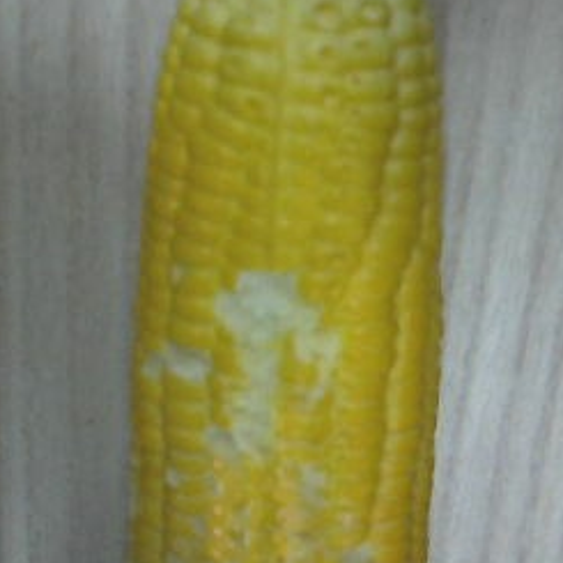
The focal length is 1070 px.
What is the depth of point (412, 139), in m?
0.154
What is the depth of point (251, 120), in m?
0.149
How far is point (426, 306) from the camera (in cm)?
15.9
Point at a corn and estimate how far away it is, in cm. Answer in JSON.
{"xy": [288, 292], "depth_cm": 15.3}
